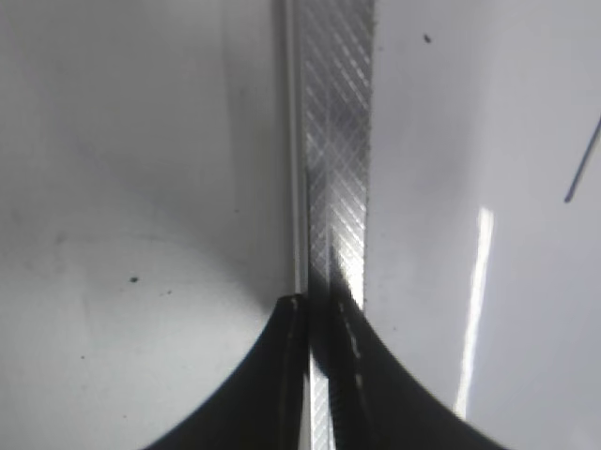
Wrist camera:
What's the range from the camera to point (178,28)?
It's 8.9 cm away.
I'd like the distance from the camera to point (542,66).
About 10.7 cm.
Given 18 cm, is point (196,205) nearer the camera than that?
Yes.
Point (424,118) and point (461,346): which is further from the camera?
Point (461,346) is the farther one.
